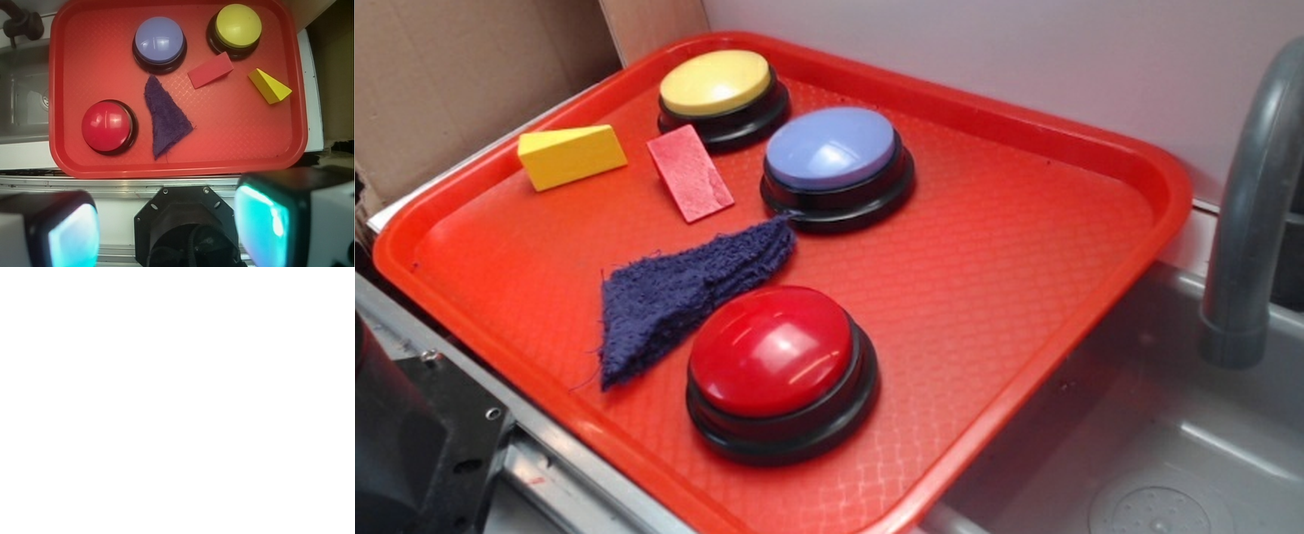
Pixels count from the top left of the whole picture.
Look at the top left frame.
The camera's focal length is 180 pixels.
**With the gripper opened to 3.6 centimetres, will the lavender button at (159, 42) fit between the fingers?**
nope

